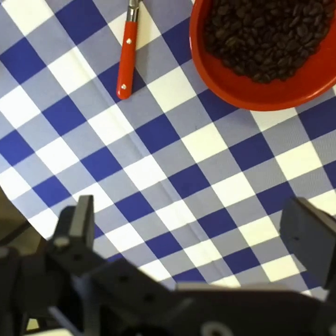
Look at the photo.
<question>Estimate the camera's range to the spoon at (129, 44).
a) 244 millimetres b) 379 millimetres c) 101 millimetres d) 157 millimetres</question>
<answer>b) 379 millimetres</answer>
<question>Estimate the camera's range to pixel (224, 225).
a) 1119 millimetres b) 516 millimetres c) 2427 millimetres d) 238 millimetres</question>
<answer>b) 516 millimetres</answer>
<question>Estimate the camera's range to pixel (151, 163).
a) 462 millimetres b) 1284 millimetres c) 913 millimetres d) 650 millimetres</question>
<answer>a) 462 millimetres</answer>
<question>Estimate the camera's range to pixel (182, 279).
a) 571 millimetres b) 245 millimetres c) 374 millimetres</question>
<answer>a) 571 millimetres</answer>
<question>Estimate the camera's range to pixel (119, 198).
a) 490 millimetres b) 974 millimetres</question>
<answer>a) 490 millimetres</answer>
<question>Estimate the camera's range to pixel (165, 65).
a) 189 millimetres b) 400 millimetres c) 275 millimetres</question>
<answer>b) 400 millimetres</answer>
